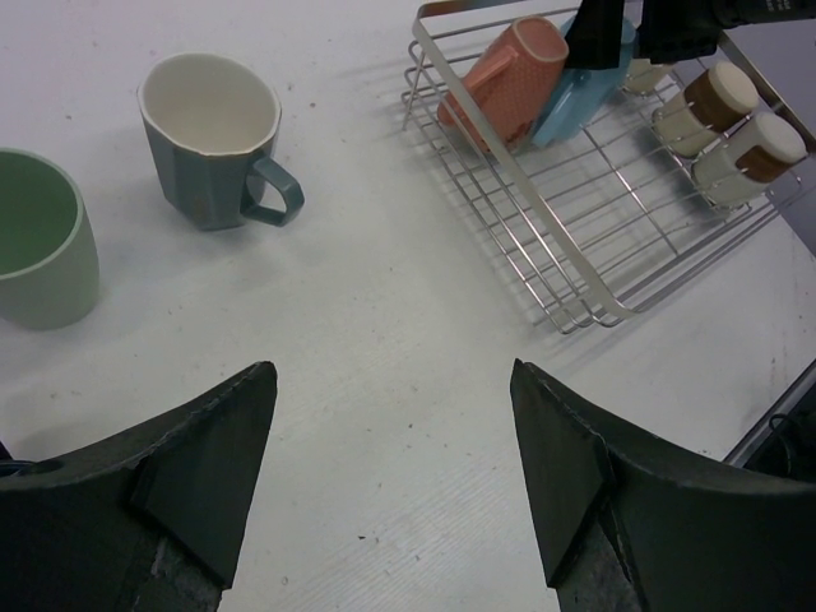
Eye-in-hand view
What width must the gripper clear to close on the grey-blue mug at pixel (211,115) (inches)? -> Around 3.2 inches across.
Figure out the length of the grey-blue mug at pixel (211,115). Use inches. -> It's 4.6 inches long.
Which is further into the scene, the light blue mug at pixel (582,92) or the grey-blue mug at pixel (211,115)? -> The light blue mug lies farther out.
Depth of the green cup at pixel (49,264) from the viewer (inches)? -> Approximately 9.8 inches.
